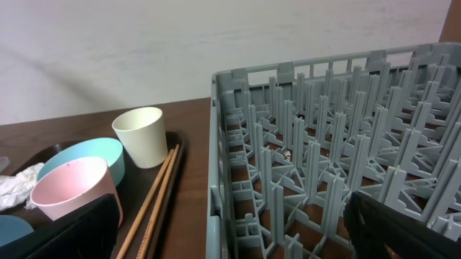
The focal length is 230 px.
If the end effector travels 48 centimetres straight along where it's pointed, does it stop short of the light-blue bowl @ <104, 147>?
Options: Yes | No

No

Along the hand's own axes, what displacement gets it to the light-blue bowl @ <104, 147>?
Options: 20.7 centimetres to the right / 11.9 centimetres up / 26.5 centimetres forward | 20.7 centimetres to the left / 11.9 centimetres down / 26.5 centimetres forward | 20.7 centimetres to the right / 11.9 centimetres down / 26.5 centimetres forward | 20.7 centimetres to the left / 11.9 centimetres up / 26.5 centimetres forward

20.7 centimetres to the left / 11.9 centimetres down / 26.5 centimetres forward

